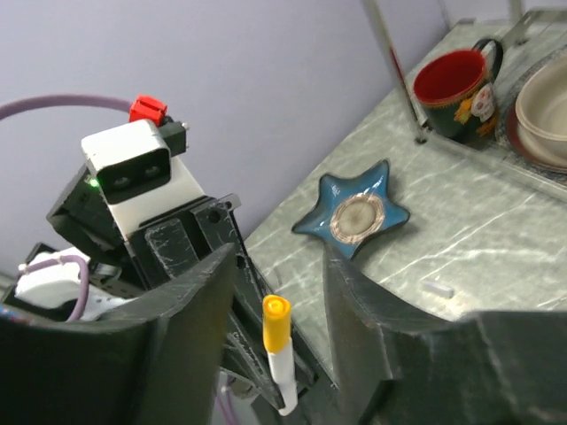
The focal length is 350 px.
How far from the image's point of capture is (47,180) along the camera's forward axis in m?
0.589

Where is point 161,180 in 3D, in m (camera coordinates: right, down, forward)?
(-0.082, -0.020, 0.221)

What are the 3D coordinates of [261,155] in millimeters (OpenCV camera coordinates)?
(-61, -119, 745)

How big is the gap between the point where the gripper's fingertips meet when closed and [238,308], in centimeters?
7.2

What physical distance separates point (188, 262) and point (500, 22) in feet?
2.763

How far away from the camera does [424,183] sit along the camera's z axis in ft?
1.960

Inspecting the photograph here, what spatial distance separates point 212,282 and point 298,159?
696 millimetres

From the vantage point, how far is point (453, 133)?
21.66 inches

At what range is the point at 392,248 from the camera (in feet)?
1.842

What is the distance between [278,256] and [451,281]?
327 millimetres

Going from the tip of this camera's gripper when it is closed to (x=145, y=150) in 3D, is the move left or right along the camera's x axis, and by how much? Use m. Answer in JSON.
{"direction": "left", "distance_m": 0.074}

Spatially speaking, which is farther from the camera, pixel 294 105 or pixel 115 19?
pixel 294 105

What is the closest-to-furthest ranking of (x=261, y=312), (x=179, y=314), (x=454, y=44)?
(x=179, y=314)
(x=261, y=312)
(x=454, y=44)

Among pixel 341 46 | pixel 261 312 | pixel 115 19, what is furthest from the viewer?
pixel 341 46

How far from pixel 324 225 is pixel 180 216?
0.454 metres

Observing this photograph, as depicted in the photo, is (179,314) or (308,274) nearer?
(179,314)

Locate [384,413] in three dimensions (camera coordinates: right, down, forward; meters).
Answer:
(0.018, 0.039, 0.066)

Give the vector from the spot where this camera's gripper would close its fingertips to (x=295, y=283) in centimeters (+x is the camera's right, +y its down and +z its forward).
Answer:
(1.5, 11.3, 48.3)

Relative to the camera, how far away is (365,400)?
7.2 cm

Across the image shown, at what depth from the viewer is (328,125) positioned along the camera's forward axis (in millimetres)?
787

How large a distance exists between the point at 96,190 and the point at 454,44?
0.813 metres

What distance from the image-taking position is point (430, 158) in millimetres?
621

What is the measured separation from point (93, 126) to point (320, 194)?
0.417 meters

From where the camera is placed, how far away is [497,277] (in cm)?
44.9

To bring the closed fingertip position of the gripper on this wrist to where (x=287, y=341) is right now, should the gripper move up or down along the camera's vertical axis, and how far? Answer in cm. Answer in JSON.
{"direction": "down", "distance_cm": 4.1}

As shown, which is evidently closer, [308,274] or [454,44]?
[308,274]

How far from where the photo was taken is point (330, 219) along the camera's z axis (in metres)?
0.658
